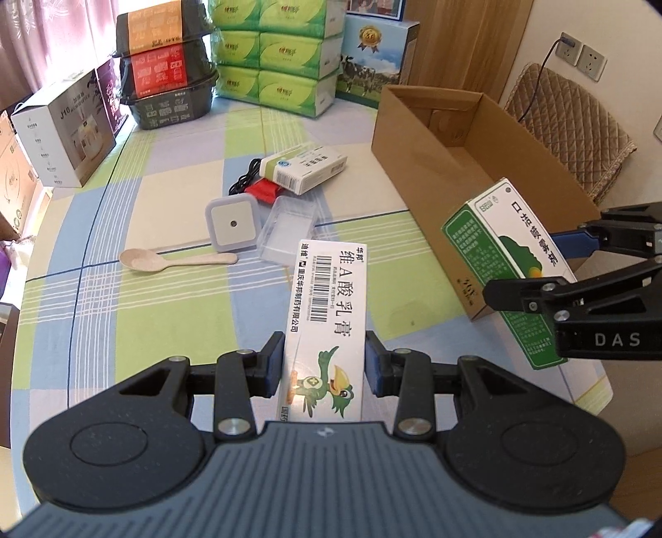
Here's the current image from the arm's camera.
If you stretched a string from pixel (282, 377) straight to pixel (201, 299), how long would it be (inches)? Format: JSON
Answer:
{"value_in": 9.1}
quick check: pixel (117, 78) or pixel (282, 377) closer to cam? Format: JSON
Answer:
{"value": "pixel (282, 377)"}
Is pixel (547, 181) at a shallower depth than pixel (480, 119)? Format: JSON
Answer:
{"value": true}
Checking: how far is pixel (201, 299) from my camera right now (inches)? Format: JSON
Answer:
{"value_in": 12.8}
